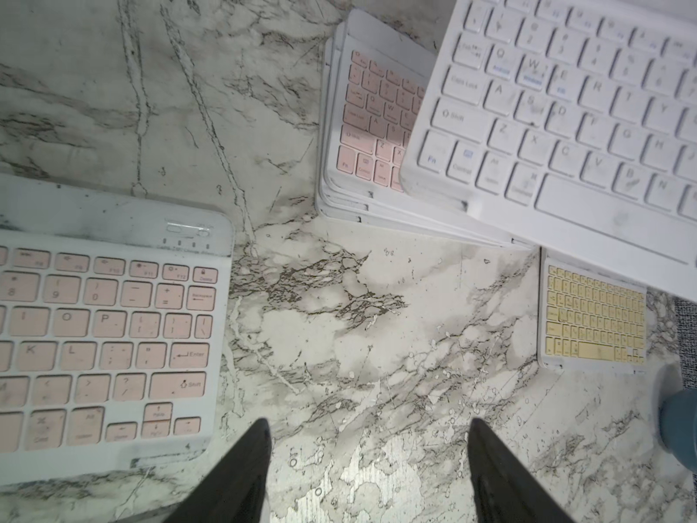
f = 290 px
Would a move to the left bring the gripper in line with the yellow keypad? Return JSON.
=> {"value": false}
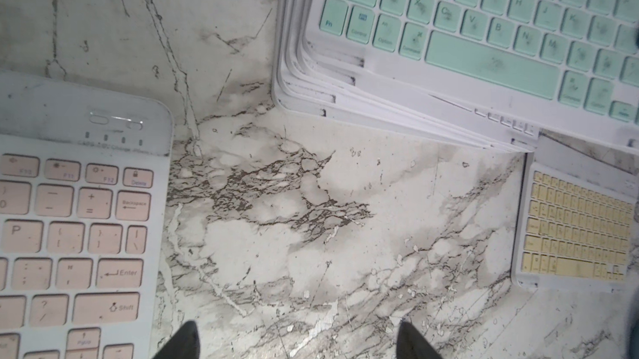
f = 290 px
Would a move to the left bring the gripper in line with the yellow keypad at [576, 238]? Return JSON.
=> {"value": false}
